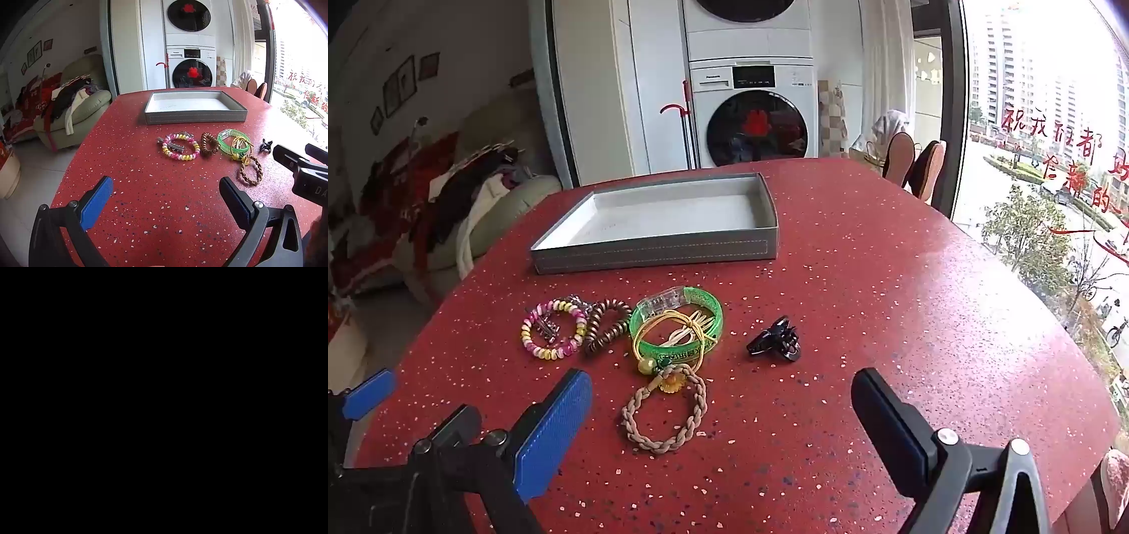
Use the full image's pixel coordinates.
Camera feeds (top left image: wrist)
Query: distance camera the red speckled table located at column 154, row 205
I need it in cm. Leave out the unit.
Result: 15.4
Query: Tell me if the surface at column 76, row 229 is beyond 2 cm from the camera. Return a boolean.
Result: True
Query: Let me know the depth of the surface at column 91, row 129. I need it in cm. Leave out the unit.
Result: 34.8
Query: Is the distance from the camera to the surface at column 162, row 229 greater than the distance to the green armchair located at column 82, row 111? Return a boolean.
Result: False
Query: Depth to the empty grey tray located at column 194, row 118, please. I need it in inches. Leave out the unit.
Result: 12.3
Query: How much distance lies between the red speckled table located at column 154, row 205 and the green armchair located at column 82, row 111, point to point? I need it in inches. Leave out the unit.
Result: 41.6
